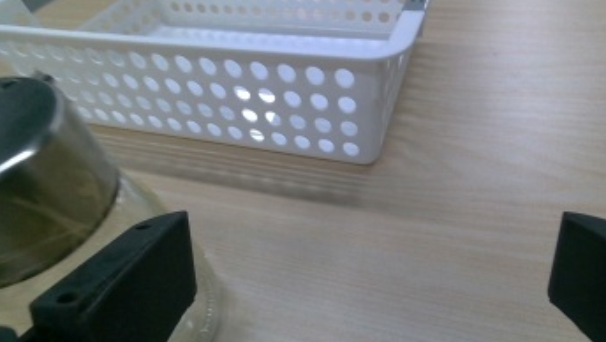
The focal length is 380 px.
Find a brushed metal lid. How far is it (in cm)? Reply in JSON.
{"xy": [39, 170], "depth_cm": 8.5}
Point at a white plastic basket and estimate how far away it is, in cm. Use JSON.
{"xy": [265, 69], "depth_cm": 17.9}
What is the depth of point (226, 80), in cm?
19.2
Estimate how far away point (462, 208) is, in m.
0.20
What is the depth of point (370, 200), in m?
0.21
